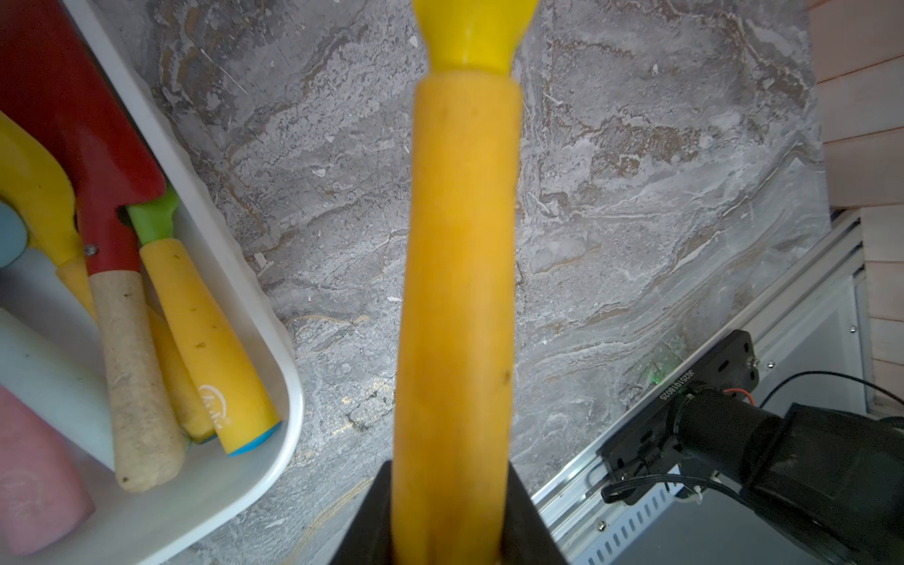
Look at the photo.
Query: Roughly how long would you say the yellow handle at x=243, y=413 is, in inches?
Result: around 3.9 inches
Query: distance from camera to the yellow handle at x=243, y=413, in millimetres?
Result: around 144 millimetres
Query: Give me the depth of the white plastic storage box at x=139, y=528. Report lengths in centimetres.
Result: around 14.3 centimetres
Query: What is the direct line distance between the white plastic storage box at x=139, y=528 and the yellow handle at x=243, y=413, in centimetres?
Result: around 6.7 centimetres
